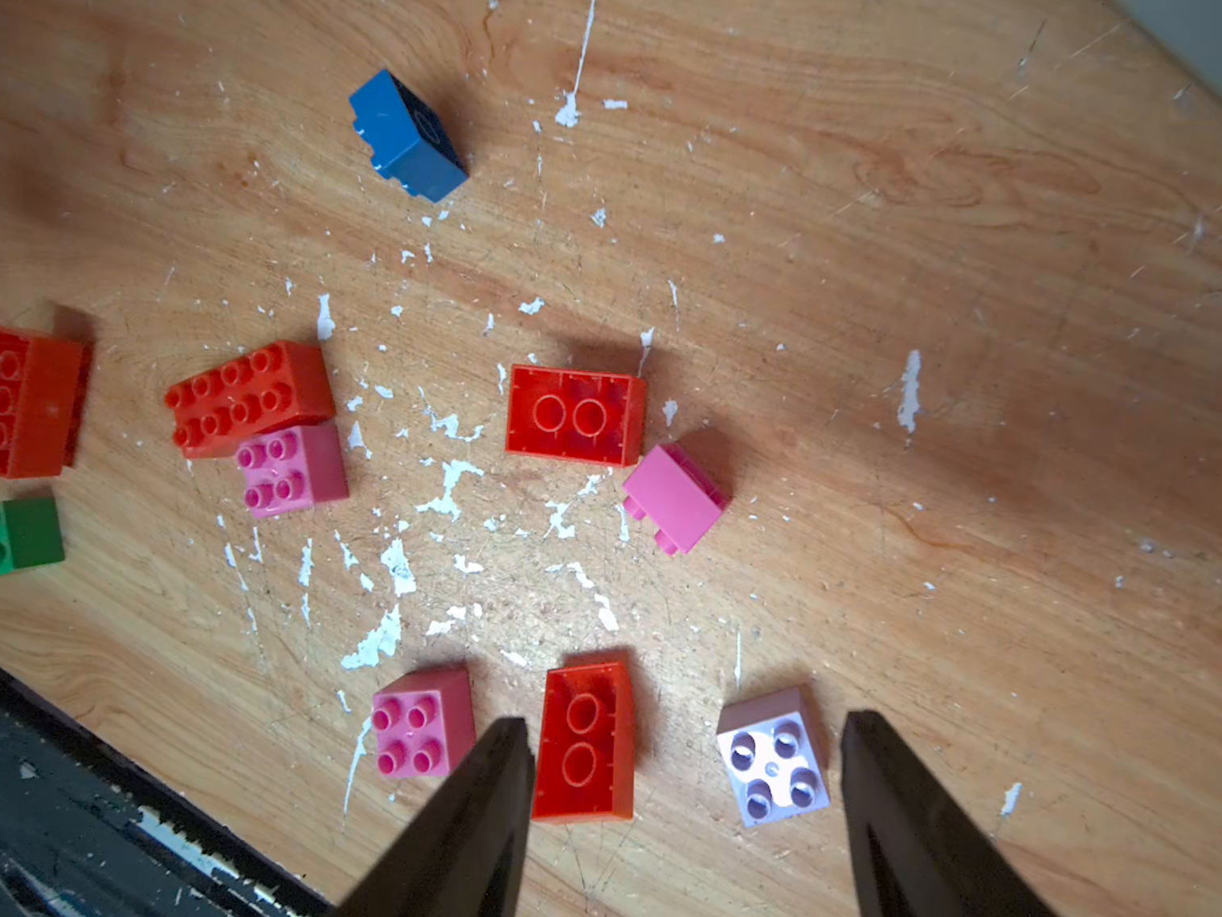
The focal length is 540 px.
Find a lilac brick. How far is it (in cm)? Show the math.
Location: (773, 754)
Edges: (727, 771), (815, 745)
Size in the image = √((815 - 727)² + (771 - 745)²) = 92 px
True size ≈ 3.2 cm
Depth = focal length · true size / size in the image = 540 · 3.2 / 92 = 18.8 cm
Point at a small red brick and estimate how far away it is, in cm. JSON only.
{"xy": [586, 742], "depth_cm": 20.4}
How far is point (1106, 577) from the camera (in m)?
0.188
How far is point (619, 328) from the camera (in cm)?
22.2
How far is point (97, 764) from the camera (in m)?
0.277
